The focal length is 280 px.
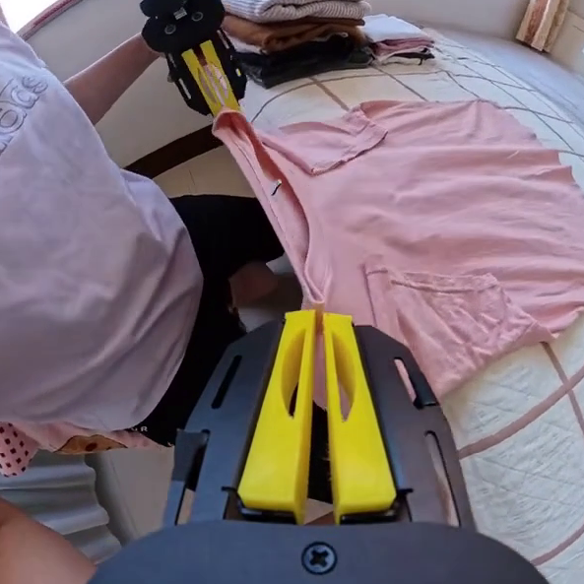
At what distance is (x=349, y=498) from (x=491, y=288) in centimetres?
27.5

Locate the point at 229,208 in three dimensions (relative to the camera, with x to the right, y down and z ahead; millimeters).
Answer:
(-121, -166, 535)

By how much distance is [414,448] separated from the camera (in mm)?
61

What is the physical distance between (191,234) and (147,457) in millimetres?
903

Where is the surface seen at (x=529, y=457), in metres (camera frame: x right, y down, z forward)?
(0.241, 0.155, 0.177)

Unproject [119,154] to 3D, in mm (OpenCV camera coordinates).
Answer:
(-785, -662, 1083)

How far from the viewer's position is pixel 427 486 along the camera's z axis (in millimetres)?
50

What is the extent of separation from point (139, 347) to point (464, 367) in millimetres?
331

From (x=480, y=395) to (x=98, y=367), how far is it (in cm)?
38.6

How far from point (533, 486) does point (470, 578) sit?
285 millimetres

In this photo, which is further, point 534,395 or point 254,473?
point 534,395

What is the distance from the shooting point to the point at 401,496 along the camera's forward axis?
5.1cm

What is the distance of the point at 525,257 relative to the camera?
249 millimetres

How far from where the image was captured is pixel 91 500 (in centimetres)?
74.7

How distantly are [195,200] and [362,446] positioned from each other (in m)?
0.530

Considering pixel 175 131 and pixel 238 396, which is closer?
pixel 238 396

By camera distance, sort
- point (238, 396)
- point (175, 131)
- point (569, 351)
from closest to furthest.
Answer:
1. point (238, 396)
2. point (569, 351)
3. point (175, 131)

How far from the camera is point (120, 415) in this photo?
0.269 meters

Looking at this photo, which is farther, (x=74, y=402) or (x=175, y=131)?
(x=175, y=131)

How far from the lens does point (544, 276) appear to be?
0.778 ft

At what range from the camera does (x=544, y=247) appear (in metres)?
0.248

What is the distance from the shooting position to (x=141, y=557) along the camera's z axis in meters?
0.035

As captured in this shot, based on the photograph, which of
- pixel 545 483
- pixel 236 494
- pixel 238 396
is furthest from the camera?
pixel 545 483
